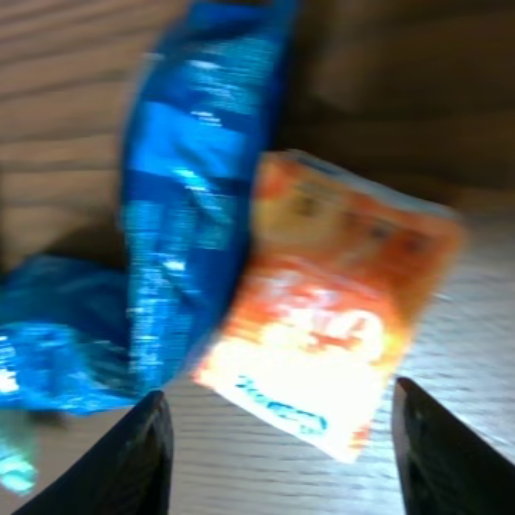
In comparison with the blue packet located at (208, 105), is the orange packet located at (356, 243) positioned left or right in the photo?
Answer: Right
Does the orange packet located at (356, 243) have a width larger than 0.1 metres?
Answer: Nope
Is the orange packet located at (356, 243) down or up from the blue packet located at (208, 105), going by the image?
Answer: Down
